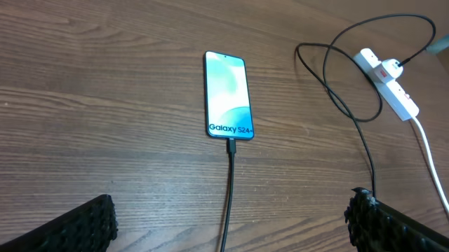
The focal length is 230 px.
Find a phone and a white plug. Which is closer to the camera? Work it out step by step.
Phone: at (228, 107), depth ≈ 35.8 cm
White plug: at (384, 71), depth ≈ 53.6 cm
Compare the depths: 35.8 < 53.6
Answer: phone
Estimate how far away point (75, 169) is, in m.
0.249
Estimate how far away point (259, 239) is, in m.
0.297
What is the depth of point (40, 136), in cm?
24.9
